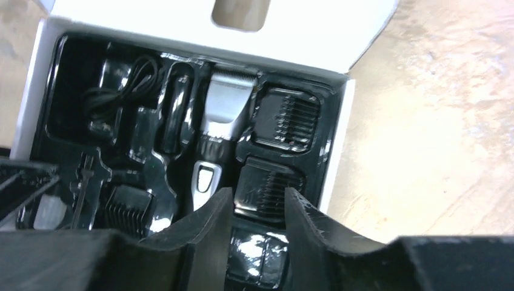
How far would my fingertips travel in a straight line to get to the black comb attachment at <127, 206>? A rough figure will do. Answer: 151 millimetres
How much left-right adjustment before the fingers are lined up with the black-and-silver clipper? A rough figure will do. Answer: Left: 23 millimetres
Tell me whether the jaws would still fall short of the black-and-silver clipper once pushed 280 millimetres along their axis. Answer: No
